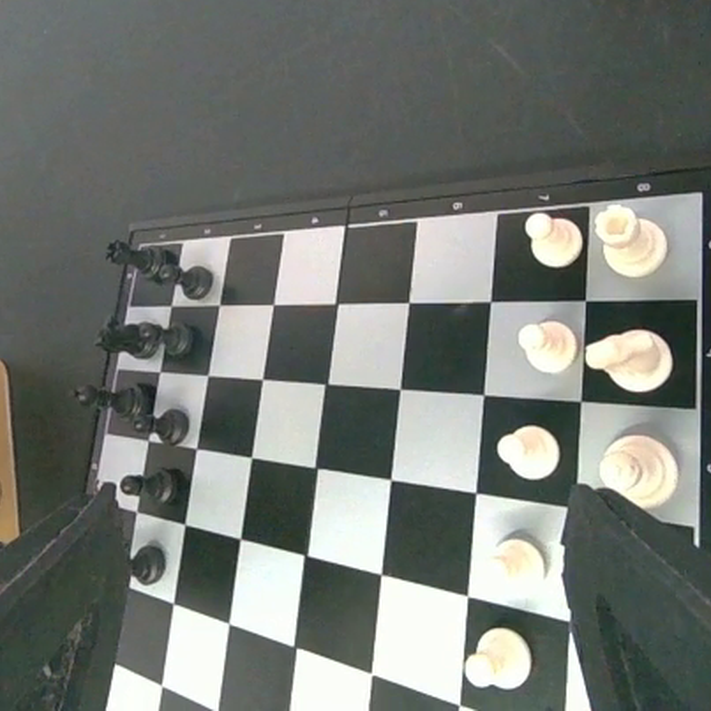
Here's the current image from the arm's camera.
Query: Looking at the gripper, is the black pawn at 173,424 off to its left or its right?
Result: My answer: left.
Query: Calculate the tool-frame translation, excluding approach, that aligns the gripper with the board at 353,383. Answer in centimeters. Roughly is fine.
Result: Move 1 centimeter right and 7 centimeters down.
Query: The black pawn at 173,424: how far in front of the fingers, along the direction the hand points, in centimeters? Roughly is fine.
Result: Approximately 17 centimeters.
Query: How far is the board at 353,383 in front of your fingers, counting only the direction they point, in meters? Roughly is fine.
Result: 0.14 meters ahead.
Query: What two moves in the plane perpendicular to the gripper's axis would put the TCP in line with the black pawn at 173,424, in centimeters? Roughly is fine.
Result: Go 7 centimeters left and 11 centimeters down.
